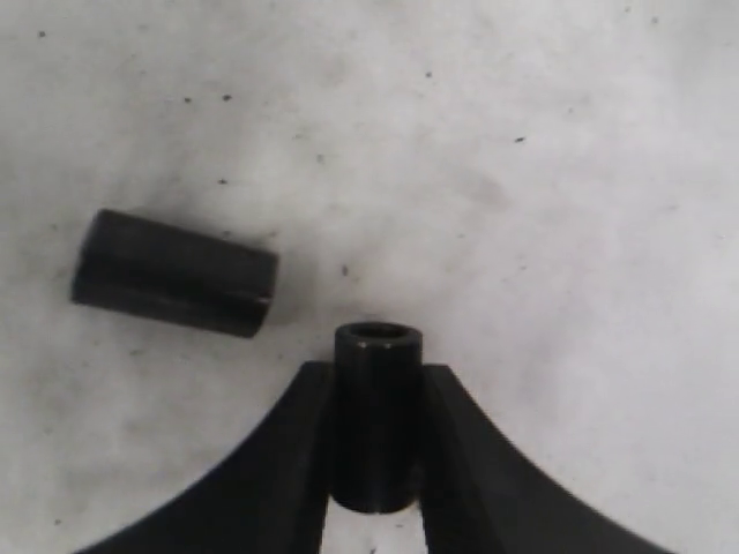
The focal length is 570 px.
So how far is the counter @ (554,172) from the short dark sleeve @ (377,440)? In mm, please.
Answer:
83
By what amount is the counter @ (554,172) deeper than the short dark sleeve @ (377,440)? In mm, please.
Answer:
40
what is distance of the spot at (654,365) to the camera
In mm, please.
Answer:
163
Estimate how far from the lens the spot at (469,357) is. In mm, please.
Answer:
144
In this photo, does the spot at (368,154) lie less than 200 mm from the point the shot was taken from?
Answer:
yep
